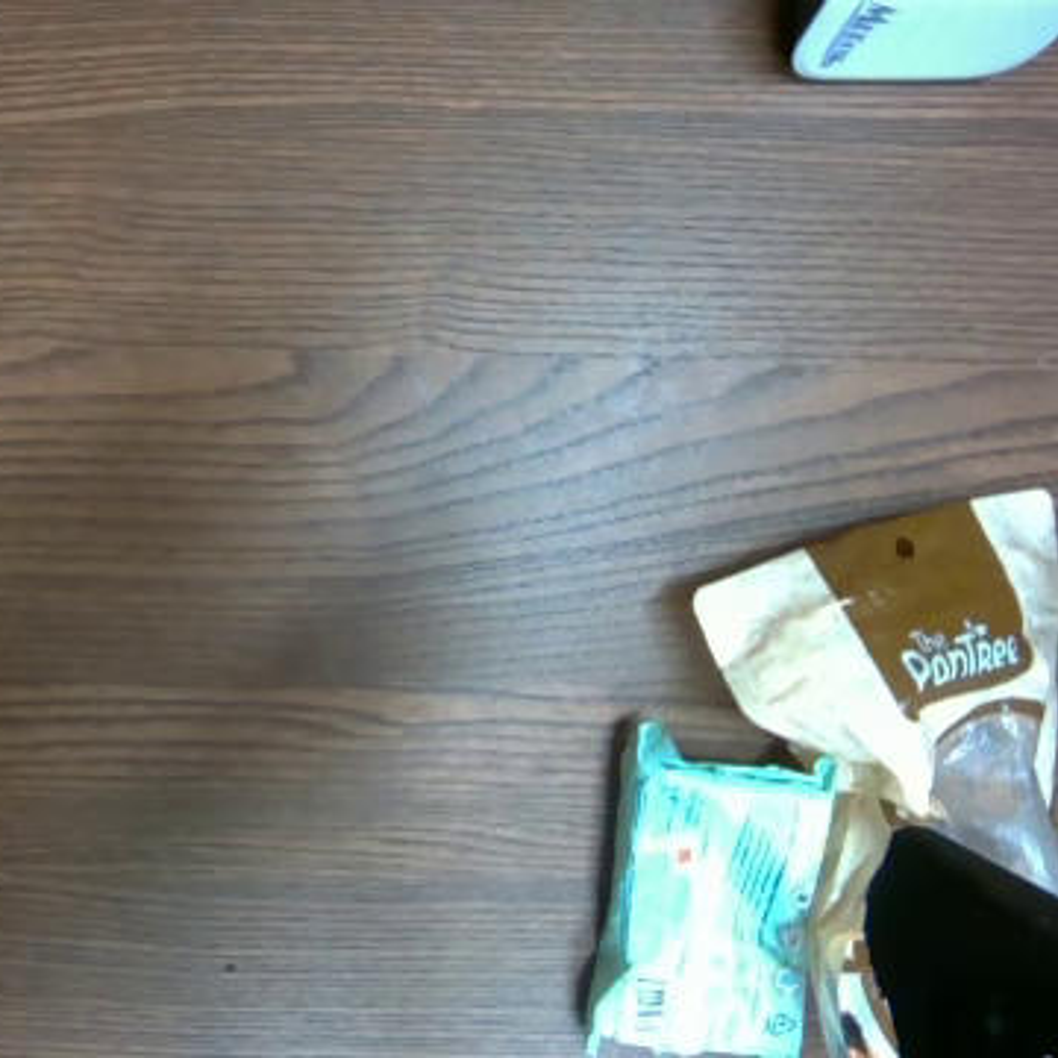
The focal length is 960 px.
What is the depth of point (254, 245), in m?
0.343
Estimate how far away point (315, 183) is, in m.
0.343
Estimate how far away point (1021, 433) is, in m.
0.354
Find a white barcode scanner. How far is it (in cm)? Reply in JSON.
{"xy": [915, 54], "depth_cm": 32.6}
